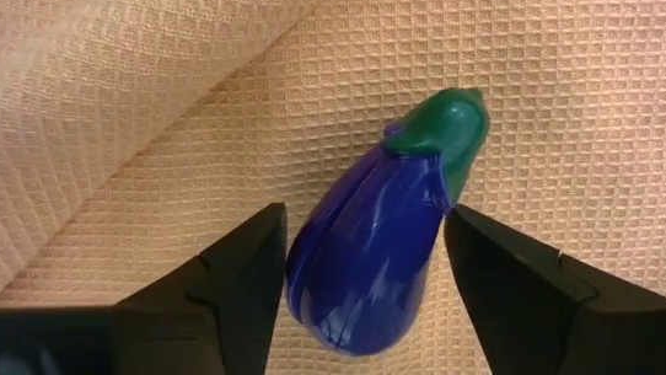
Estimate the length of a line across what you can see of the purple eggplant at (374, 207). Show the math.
Physical size ≈ 2.6 cm
Endpoints: (330, 190), (437, 232)
Apparent size = sqrt((437 - 330)^2 + (232 - 190)^2) = 115 px
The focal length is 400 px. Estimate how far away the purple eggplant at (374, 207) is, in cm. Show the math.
Depth = focal length * physical size / apparent size = 400 * 2.6 / 115 = 9.0 cm
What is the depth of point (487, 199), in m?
0.121
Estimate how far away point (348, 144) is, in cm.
11.6
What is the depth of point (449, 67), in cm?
11.3
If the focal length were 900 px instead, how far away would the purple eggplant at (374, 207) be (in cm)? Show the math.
Depth = focal length * physical size / apparent size = 900 * 2.6 / 115 = 20.3 cm
